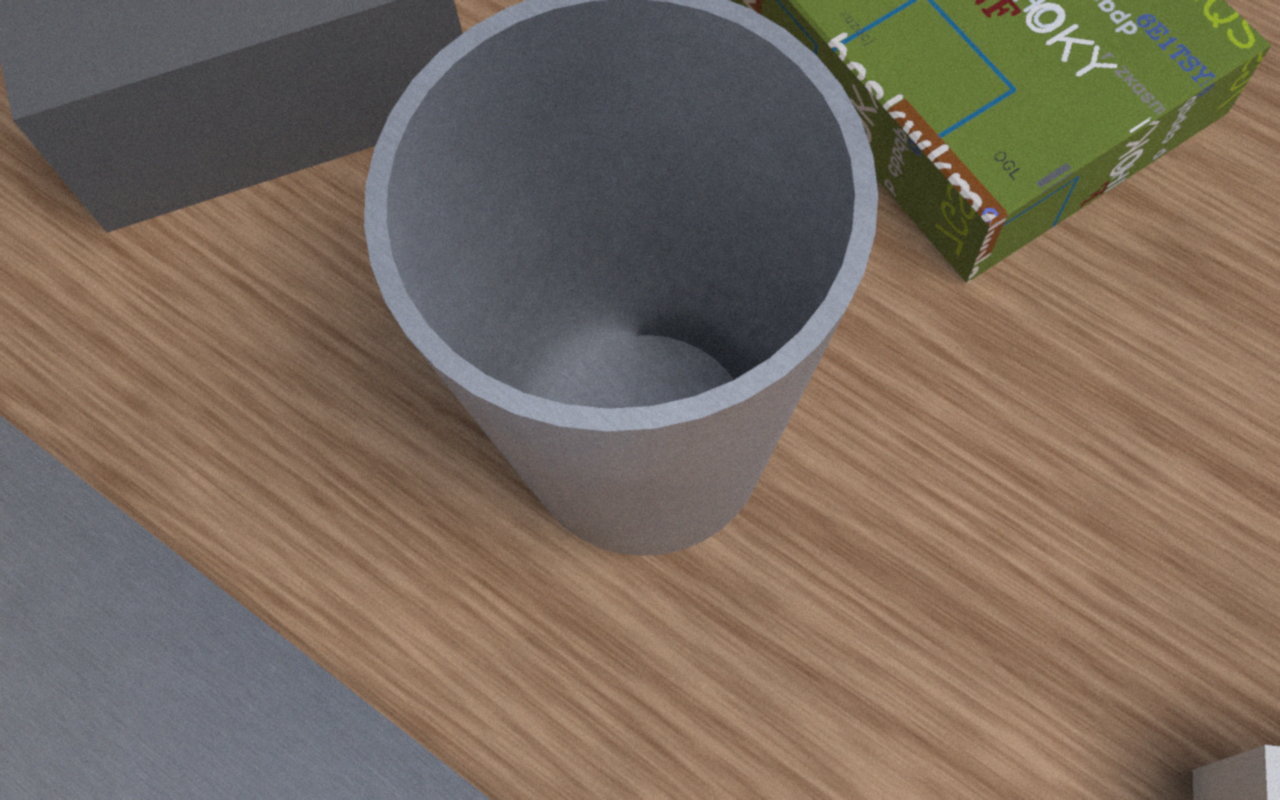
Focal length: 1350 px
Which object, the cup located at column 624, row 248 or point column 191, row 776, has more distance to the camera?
point column 191, row 776

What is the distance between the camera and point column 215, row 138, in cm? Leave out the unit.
27.5

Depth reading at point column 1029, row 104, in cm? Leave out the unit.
26.4

